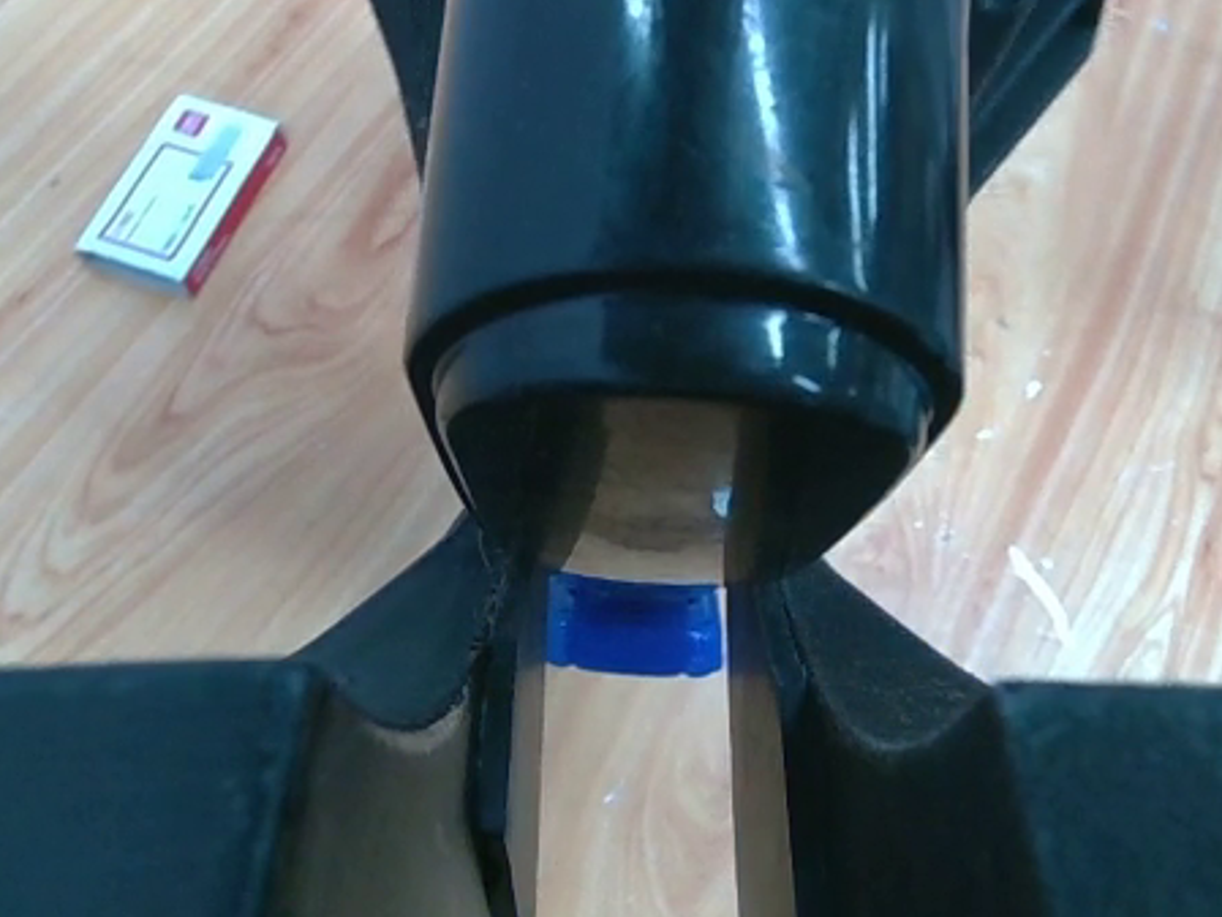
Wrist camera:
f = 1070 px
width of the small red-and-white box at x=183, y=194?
4 centimetres
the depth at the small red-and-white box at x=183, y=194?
35 centimetres
